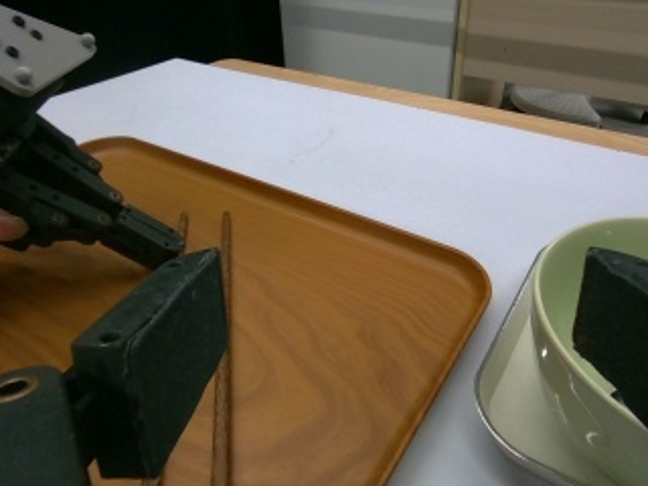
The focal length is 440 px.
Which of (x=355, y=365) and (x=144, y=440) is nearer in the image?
(x=144, y=440)

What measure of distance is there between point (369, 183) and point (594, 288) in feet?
0.891

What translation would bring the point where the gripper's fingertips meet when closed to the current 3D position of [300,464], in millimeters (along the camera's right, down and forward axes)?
(-28, 82, 65)

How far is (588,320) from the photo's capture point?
9.0 cm

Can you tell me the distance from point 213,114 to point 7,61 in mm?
309

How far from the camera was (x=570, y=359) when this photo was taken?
0.424ft

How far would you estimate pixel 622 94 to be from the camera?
116.3 cm

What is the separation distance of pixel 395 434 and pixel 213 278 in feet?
0.416

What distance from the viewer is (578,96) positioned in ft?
5.684

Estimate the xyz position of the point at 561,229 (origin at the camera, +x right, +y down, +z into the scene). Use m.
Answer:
(0.162, -0.009, 0.285)

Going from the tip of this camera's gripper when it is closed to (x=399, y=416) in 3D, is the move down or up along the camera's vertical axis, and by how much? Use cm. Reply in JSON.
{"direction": "down", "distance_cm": 6.9}

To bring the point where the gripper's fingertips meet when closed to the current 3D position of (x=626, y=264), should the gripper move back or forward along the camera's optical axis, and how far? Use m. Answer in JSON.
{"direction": "back", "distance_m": 0.029}

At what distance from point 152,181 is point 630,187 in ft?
1.250

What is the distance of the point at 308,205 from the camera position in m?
0.314

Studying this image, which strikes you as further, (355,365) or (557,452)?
(355,365)

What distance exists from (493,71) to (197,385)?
1.508 m

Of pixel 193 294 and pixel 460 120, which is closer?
pixel 193 294

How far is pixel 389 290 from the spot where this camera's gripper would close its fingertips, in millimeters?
141

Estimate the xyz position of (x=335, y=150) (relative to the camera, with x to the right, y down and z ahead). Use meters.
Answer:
(0.011, -0.084, 0.402)

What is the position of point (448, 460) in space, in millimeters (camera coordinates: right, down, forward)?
(51, 88, 174)

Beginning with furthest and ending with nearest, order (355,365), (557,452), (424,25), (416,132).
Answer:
(424,25), (416,132), (355,365), (557,452)

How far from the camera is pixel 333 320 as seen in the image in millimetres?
235

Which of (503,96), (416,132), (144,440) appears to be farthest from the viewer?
(503,96)

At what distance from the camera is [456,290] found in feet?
0.801

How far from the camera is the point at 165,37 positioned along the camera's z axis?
51.08 inches

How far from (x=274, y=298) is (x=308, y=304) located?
0.81 inches

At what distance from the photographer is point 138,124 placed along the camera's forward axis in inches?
18.96
